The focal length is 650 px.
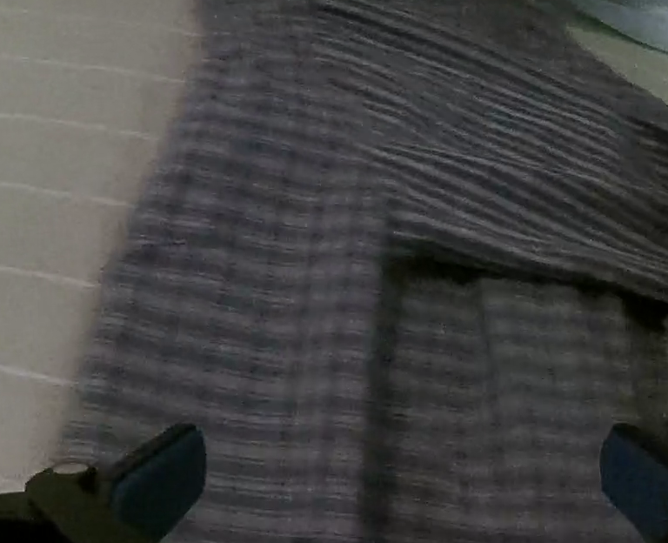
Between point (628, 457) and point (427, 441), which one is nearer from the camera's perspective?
point (628, 457)

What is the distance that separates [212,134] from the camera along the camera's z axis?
0.895ft

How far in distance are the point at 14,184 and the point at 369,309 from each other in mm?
185

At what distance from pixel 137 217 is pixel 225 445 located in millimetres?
102

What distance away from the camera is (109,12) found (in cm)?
36.6

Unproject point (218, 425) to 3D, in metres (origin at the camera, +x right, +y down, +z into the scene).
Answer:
(-0.043, 0.056, 0.230)

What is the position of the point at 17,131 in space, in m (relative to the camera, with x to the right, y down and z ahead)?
(-0.168, -0.072, 0.305)

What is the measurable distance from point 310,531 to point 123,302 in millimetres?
113

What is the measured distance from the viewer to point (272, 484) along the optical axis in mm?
222

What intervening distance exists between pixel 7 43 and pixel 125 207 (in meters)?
0.15

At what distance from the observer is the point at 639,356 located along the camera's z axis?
0.28 meters

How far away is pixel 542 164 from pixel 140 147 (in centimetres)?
20.1

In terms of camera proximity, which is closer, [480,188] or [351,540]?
[351,540]

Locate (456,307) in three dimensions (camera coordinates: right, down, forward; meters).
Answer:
(0.051, 0.015, 0.265)

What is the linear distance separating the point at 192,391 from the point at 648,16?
0.49 m

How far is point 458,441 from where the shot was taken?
233 mm

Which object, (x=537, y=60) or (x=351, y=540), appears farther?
(x=537, y=60)

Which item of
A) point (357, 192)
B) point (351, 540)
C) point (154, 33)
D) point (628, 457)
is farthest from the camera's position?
point (154, 33)

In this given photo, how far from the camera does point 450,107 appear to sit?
312 millimetres

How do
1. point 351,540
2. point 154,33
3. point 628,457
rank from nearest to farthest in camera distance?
point 628,457
point 351,540
point 154,33

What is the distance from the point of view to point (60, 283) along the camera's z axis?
265mm

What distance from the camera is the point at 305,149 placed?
0.27 m

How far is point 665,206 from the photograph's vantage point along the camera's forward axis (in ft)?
1.01
